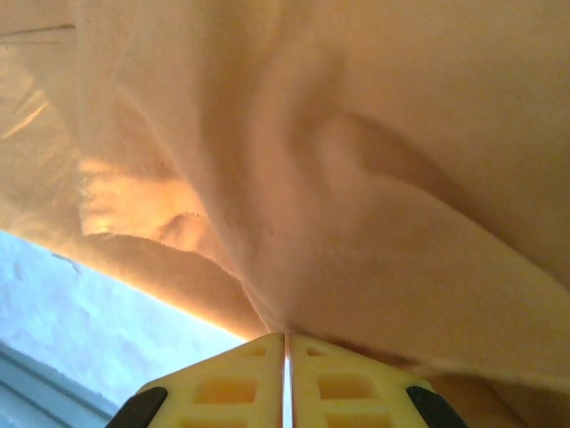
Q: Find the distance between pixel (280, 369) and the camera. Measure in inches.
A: 2.8 in
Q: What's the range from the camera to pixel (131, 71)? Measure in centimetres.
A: 10.1 cm
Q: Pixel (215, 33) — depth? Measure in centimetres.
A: 9.0 cm
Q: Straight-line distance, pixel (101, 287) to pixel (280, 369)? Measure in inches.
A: 5.7 in
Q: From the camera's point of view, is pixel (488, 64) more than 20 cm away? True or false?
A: false
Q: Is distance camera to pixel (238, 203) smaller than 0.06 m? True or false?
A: false
